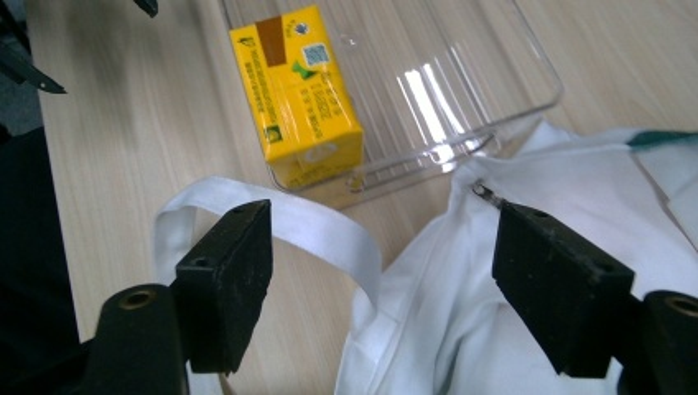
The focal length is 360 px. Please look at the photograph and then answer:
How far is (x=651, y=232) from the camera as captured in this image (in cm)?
20.1

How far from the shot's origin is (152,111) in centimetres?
27.1

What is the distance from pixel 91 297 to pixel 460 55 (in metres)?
0.312

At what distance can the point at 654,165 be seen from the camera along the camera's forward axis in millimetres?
200

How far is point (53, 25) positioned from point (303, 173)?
29.3cm

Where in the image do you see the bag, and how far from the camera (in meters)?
[486,334], 0.200 meters

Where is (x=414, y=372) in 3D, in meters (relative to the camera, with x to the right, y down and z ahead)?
(0.036, 0.095, 0.195)

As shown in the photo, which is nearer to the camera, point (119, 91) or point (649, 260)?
point (649, 260)

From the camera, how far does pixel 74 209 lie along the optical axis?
0.253 meters

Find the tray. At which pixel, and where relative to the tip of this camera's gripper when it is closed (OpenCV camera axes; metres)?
(460, 74), offset (0.075, -0.101, 0.154)

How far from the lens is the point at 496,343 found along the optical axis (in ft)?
0.714

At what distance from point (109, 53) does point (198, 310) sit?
1.007 feet

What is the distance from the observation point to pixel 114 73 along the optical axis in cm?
28.1

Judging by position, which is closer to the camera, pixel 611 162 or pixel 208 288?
pixel 208 288

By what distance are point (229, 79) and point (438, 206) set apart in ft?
0.603

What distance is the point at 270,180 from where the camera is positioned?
9.91 inches

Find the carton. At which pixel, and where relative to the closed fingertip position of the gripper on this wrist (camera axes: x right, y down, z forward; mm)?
(298, 97), offset (-29, -48, 30)

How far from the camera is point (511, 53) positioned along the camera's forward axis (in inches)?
10.62

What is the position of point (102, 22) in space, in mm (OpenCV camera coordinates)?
(-203, -147, 294)

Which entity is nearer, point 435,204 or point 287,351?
point 287,351

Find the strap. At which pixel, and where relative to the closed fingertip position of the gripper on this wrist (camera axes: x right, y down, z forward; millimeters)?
(280, 218), offset (-40, 1, 53)
